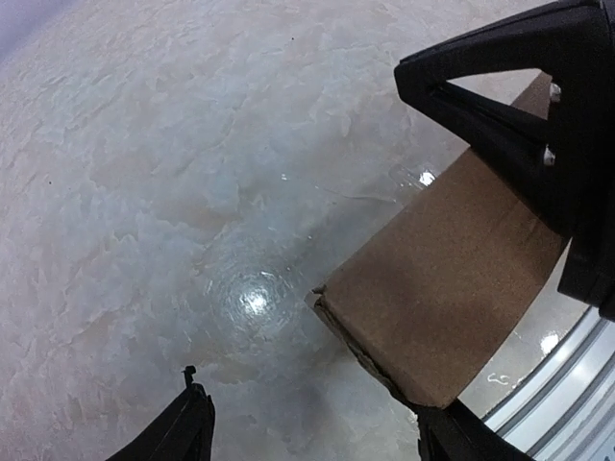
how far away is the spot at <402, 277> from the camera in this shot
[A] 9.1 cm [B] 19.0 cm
A
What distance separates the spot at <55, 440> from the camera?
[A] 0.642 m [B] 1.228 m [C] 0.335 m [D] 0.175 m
D
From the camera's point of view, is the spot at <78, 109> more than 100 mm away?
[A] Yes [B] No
A
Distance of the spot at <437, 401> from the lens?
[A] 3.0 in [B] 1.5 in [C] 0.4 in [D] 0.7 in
A
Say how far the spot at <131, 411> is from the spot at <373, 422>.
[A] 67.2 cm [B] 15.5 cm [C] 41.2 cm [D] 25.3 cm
B
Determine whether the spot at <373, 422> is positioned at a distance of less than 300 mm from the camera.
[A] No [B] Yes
B
